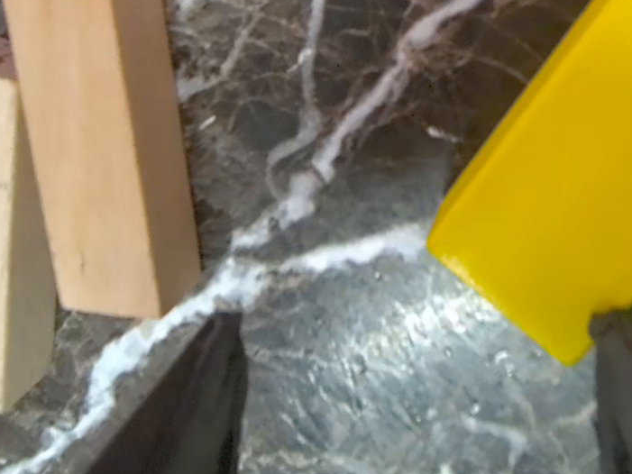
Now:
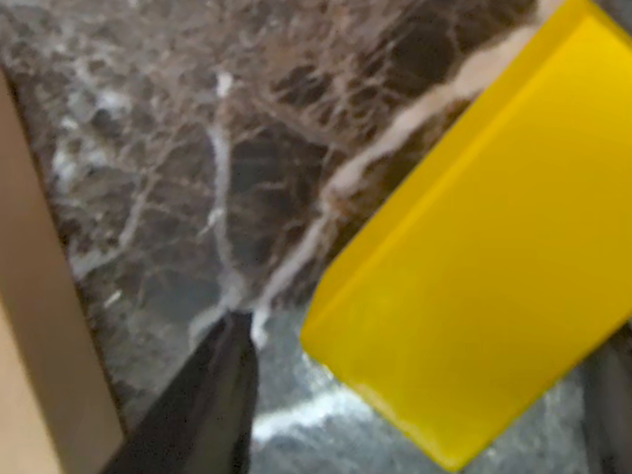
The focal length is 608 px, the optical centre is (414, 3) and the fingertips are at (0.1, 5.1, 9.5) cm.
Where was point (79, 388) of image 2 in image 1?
[170, 197]
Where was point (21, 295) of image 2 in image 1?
[140, 93]
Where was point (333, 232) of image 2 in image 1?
[404, 81]
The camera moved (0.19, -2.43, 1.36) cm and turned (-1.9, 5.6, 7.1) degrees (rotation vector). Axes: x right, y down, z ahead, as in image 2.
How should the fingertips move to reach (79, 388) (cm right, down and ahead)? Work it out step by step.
In image 1: (170, 197)
Lens distortion: small
Corrected for the turn = (170, 197) rotated by (1.9, -5.6, -7.1) degrees = (127, 216)
Shift in y = 216 - 388 = -172 px
Pixels from centre = 216 - 3 = 213 px
Depth = (focal length * move down - pixels from centre * move ahead) / shift = (608 * (-2.43) - 213 * 1.36) / (-172) = (-1477.44 - 289.68) / (-172) = -1767.12 / (-172) = 10.3 cm
Right of the camera ~ -5.7 cm
Down from the camera ~ 6.1 cm
Offset = (right, down, depth) - fingertips = (-5.7, 6.1, 10.3) - (0.1, 5.1, 9.5) = (-5.8, 1.0, 0.8) cm
Would closing now pinch that exact spot? no
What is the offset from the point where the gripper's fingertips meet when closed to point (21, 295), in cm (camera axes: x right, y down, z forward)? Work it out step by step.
In image 1: (140, 93)
Lens distortion: small
Corrected for the turn = (140, 93) rotated by (1.9, -5.6, -7.1) degrees = (80, 115)
Shift in y = 115 - 295 = -180 px
Pixels from centre = 115 - 3 = 112 px
Depth = (focal length * move down - pixels from centre * move ahead) / shift = (608 * (-2.43) - 112 * 1.36) / (-180) = (-1477.44 - 152.32) / (-180) = -1629.76 / (-180) = 9.1 cm
Right of the camera ~ -5.9 cm
Down from the camera ~ 4.1 cm
Offset = (right, down, depth) - fingertips = (-5.9, 4.1, 9.1) - (0.1, 5.1, 9.5) = (-6.0, -1.0, -0.4) cm
Would closing now pinch that exact spot? no
